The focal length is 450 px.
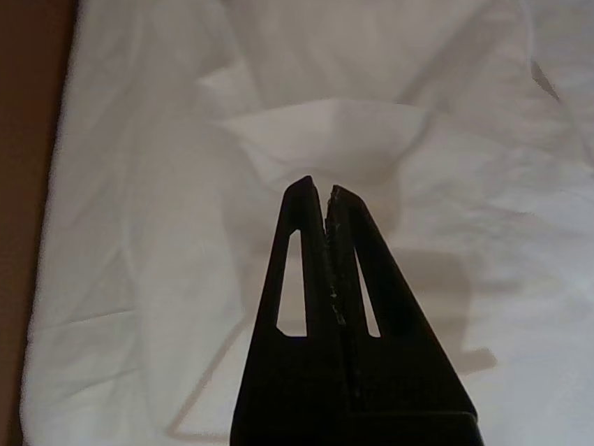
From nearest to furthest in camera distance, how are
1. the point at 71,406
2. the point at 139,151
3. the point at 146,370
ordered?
the point at 146,370, the point at 139,151, the point at 71,406

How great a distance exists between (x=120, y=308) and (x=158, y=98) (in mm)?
244

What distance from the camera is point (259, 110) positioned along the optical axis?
36.9 centimetres

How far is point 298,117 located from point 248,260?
11.8cm

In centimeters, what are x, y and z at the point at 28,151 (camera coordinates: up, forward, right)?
(11.4, 70.6, -42.8)

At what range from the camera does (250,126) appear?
36.7cm

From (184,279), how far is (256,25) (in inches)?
9.45

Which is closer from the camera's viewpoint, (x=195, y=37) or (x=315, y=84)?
(x=315, y=84)

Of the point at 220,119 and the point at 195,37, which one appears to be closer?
the point at 220,119

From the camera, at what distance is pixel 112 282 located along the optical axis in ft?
1.79

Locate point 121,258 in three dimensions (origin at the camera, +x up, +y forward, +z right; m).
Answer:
(-0.044, 0.556, -0.220)

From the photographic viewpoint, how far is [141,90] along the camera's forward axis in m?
0.50

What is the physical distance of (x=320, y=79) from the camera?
35.5 centimetres

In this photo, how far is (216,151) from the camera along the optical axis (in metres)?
0.42

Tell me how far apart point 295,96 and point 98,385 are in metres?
0.39

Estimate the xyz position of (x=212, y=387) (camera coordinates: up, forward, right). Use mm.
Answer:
(-129, 354, -67)

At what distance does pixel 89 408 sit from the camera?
1.666ft

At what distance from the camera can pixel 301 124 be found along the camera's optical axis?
1.123ft

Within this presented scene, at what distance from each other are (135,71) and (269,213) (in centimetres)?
30.4

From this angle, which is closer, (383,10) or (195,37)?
(383,10)

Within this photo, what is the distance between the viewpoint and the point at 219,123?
1.266 feet

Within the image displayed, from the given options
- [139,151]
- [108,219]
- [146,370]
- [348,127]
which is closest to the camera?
[348,127]

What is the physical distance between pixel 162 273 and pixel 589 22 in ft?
1.44
